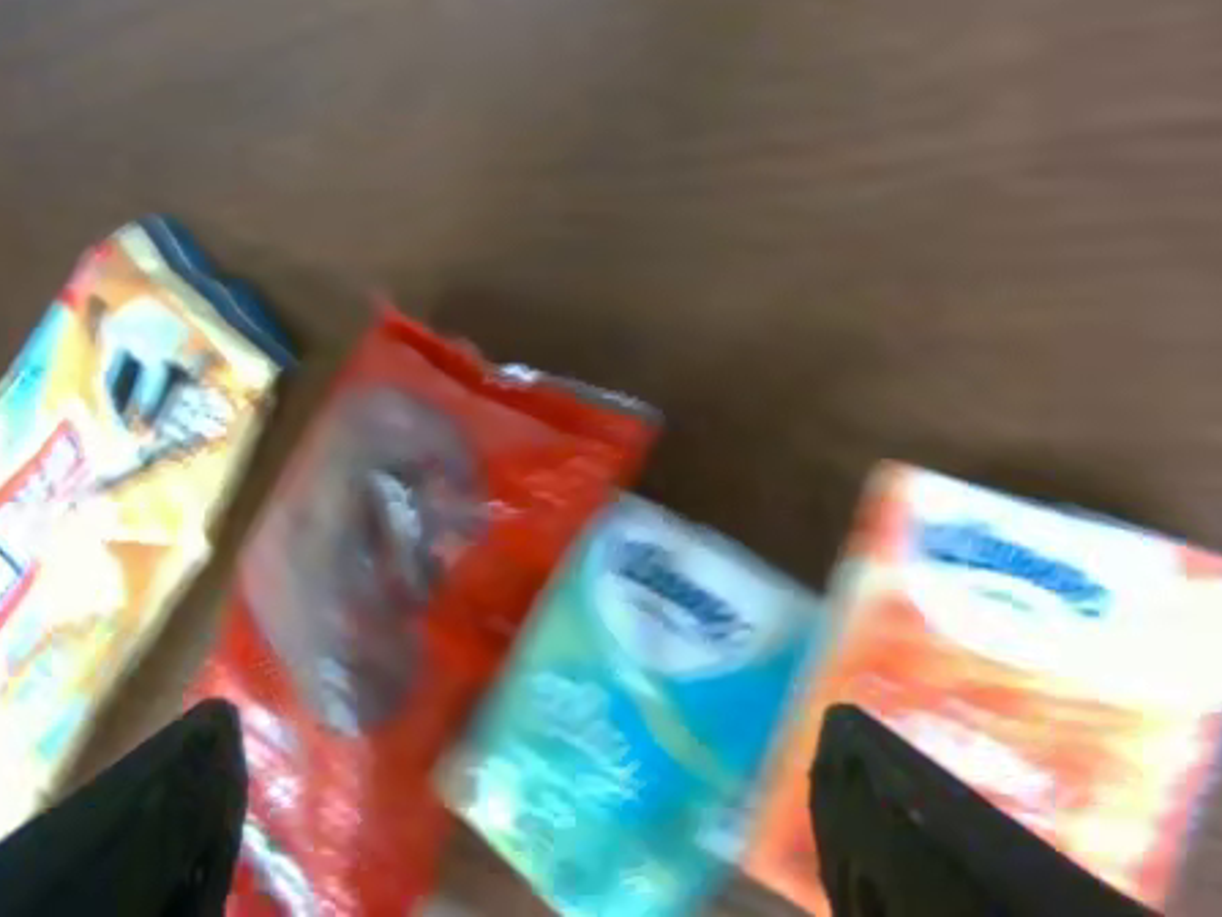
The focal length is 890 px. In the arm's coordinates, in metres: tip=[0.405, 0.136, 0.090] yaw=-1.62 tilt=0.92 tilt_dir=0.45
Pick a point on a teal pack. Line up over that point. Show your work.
Teal pack: at (628, 686)
Where the gripper would land: (746, 748)
Offset right in the picture ≈ -0.021 m
Offset up in the picture ≈ 0.011 m
Picture right, in the arm's axes = (cos(yaw), sin(yaw)) = (cos(-1.62), sin(-1.62)) = (-0.049, -0.999)
Picture up, in the arm's axes = (-sin(yaw), cos(yaw)) = (0.999, -0.049)
Move = offset right × picture right + offset up × picture up = -0.021 × (-0.049, -0.999) + 0.011 × (0.999, -0.049) = (0.012, 0.020) m
Goal = tip + move = (0.405, 0.136) + (0.012, 0.020) = (0.417, 0.156) m
Distance to move = √(0.012² + 0.020²) = 0.023 m
Already lined up (within 0.02 m)? 0.023 ≥ 0.02, so no
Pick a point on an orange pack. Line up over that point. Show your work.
Orange pack: at (1024, 672)
Where the gripper would land: (746, 748)
Offset right in the picture ≈ 0.045 m
Offset up in the picture ≈ 0.011 m
Picture right, in the arm's axes = (cos(yaw), sin(yaw)) = (cos(-1.62), sin(-1.62)) = (-0.049, -0.999)
Picture up, in the arm's axes = (-sin(yaw), cos(yaw)) = (0.999, -0.049)
Move = offset right × picture right + offset up × picture up = 0.045 × (-0.049, -0.999) + 0.011 × (0.999, -0.049) = (0.009, -0.045) m
Goal = tip + move = (0.405, 0.136) + (0.009, -0.045) = (0.414, 0.091) m
Distance to move = √(0.009² + (-0.045)²) = 0.046 m
Already lined up (within 0.02 m)? 0.046 ≥ 0.02, so no
